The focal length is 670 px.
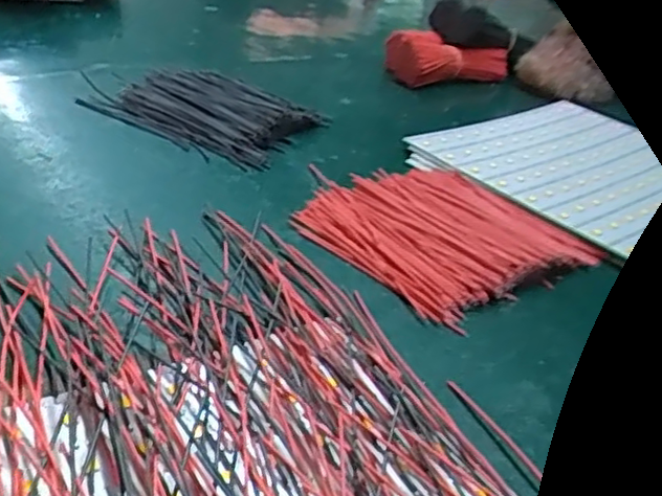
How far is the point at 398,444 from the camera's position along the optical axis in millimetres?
248

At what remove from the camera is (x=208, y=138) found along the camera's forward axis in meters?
0.472

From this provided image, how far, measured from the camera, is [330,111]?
0.544 m

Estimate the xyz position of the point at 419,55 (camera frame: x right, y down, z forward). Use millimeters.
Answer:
(83, -180, 627)

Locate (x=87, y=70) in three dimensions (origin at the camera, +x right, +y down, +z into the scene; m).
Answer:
(-0.209, -0.152, 0.575)

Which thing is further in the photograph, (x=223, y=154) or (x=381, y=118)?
(x=381, y=118)

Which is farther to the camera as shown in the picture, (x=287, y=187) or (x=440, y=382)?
(x=287, y=187)

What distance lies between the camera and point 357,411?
0.260 metres

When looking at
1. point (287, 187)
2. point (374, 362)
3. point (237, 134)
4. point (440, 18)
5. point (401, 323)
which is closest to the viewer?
point (374, 362)

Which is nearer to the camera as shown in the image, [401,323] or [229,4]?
[401,323]

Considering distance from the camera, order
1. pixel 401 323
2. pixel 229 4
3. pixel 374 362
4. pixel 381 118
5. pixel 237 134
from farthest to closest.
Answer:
pixel 229 4 → pixel 381 118 → pixel 237 134 → pixel 401 323 → pixel 374 362

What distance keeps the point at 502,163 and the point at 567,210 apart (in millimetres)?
72

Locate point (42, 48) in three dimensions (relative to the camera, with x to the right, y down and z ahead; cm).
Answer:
(-26.7, -18.5, 62.2)

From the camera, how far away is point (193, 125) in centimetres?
48.2

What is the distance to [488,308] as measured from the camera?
0.340 meters

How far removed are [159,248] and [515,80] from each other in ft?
1.497

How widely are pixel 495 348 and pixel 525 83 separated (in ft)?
1.393

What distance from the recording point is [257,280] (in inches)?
12.88

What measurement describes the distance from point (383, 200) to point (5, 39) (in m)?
0.437

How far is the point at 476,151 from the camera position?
0.499 m

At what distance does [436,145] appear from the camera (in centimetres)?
50.1

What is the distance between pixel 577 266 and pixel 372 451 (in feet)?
0.641

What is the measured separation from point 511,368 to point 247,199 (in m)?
0.194
